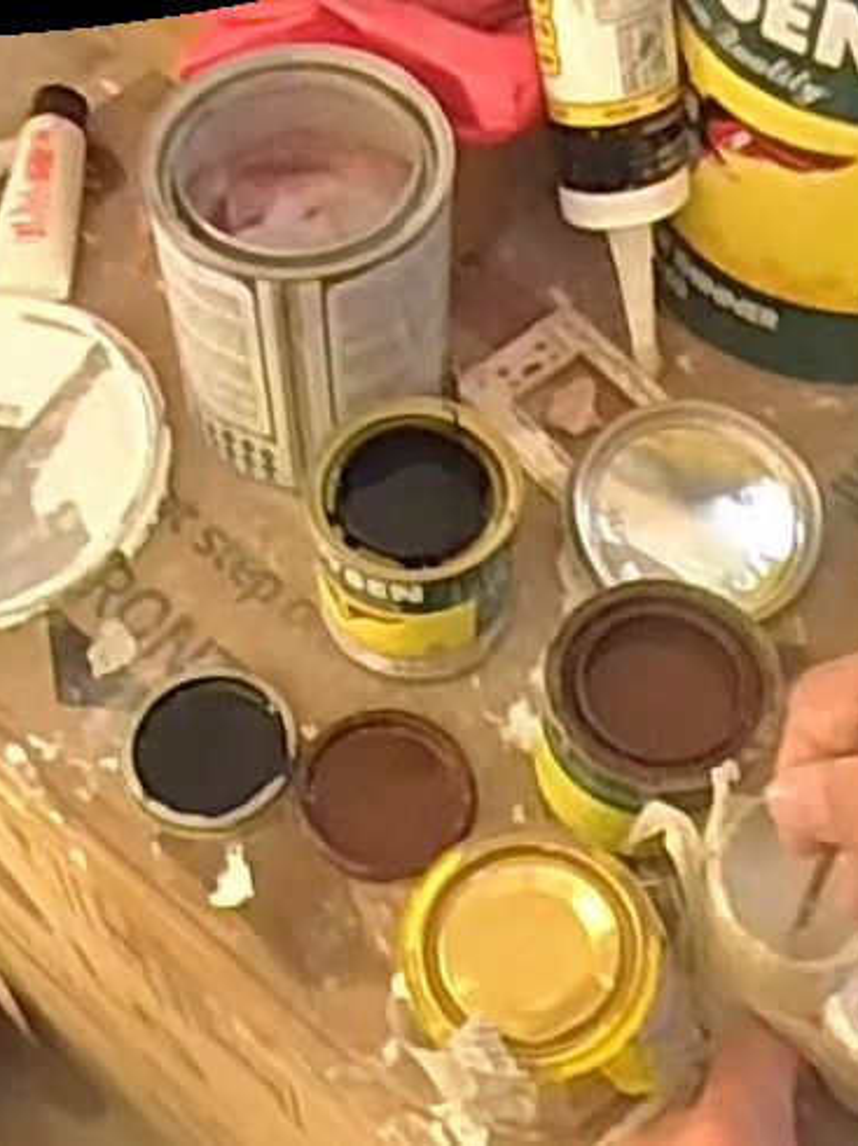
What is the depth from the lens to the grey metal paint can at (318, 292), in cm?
60.4
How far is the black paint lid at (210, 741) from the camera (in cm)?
58.2
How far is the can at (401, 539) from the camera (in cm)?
57.9
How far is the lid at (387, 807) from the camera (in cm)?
56.8
